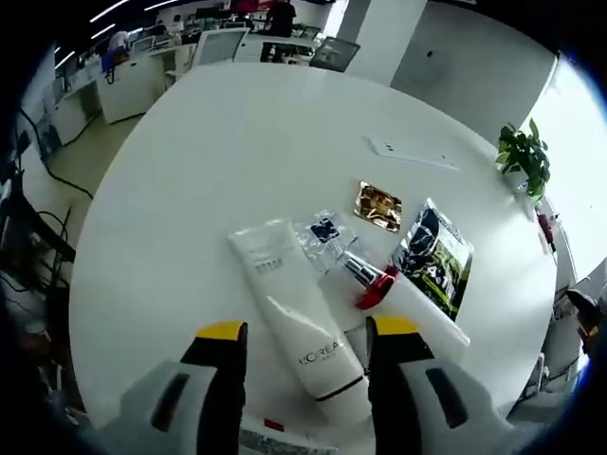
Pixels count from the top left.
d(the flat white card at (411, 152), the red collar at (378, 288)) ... 32 centimetres.
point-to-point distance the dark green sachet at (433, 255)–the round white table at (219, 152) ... 30 centimetres.
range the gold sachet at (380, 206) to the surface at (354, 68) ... 264 centimetres.
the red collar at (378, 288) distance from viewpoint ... 14 centimetres.
